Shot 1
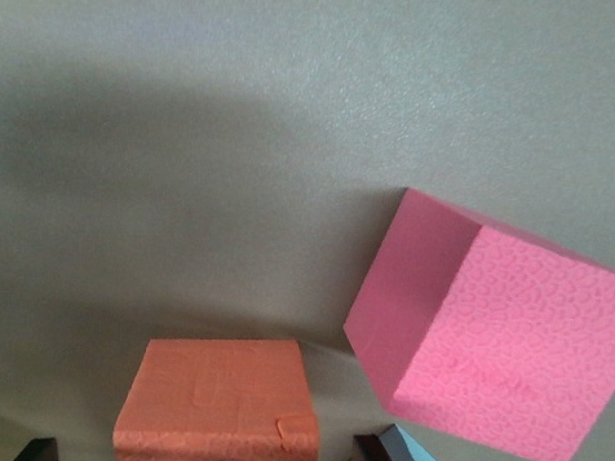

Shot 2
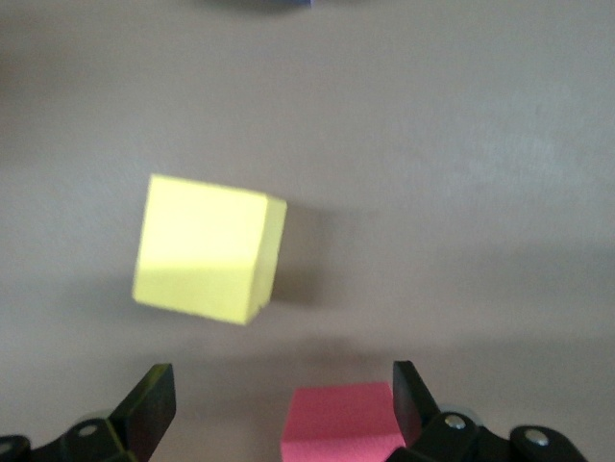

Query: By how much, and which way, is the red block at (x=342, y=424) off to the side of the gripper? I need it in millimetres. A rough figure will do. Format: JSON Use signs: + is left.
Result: {"left_mm": -27}
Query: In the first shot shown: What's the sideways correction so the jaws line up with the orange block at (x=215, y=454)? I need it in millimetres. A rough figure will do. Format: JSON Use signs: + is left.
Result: {"left_mm": -4}
